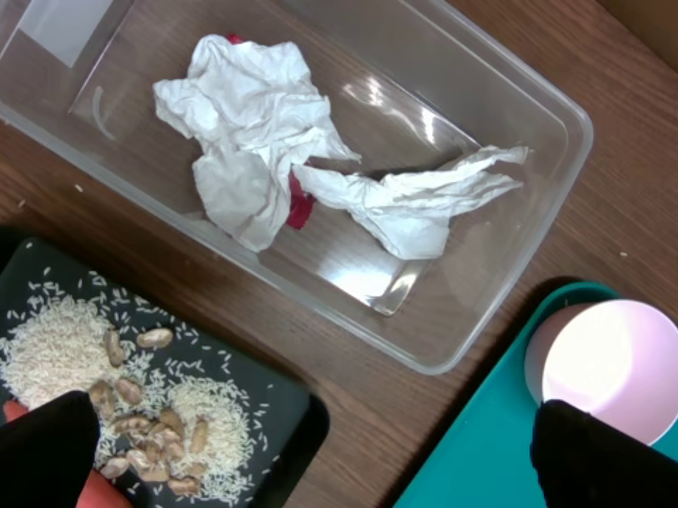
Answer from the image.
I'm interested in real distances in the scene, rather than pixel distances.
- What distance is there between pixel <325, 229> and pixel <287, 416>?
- Approx. 15.0 cm.
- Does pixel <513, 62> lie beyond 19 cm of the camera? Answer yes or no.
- Yes.
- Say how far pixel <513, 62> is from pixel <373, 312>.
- Approx. 20.0 cm.
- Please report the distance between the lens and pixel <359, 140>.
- Approx. 35.8 cm.
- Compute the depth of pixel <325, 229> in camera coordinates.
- Approx. 35.6 cm.
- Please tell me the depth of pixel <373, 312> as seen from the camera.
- Approx. 36.8 cm.
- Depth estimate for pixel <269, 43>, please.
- Approx. 34.3 cm.
